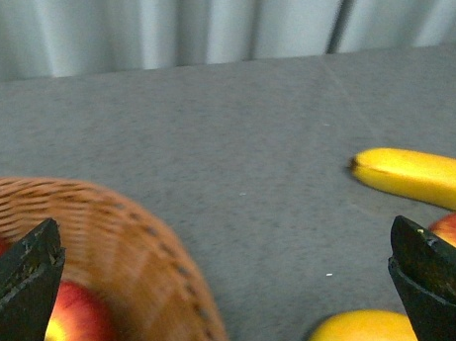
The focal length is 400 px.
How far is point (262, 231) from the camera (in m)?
0.325
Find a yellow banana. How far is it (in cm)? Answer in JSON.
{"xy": [447, 183], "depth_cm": 32.6}
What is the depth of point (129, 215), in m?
0.251
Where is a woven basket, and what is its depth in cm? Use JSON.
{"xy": [125, 253], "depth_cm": 25.5}
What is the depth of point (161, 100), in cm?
45.3
